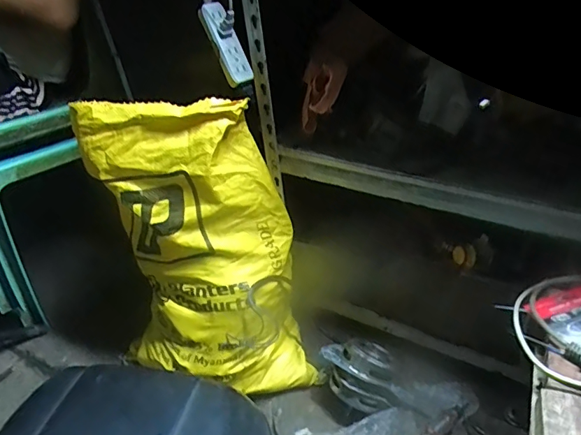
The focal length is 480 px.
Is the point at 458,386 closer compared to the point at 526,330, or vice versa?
the point at 526,330

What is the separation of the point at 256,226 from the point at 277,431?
0.373 meters

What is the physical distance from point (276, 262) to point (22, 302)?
0.654 meters

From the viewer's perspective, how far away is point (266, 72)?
2.694 feet

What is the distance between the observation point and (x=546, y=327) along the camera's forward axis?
0.580 meters

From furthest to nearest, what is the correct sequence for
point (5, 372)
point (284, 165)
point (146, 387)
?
point (5, 372) → point (284, 165) → point (146, 387)

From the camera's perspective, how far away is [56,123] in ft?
3.527

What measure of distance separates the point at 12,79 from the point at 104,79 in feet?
0.616

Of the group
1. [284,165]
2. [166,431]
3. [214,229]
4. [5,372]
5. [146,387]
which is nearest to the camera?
[166,431]

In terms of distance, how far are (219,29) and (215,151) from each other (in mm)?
194

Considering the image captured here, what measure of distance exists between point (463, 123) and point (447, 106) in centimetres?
4.0

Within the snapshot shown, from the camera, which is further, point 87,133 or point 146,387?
point 87,133

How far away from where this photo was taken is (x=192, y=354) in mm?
869

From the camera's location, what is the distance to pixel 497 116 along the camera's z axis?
0.761 metres

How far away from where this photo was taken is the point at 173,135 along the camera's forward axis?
750 millimetres

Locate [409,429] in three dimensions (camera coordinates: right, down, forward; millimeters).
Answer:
(200, 357, 826)

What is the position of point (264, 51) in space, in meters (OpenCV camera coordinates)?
(-0.043, -0.276, 0.799)

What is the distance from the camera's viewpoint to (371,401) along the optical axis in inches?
33.74

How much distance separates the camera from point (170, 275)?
33.41 inches

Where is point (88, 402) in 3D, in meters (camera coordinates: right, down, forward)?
(-0.263, 0.241, 0.628)

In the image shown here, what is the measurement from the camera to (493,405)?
35.44 inches

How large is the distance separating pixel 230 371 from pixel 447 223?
18.15 inches

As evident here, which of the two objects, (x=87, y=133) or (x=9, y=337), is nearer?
(x=87, y=133)
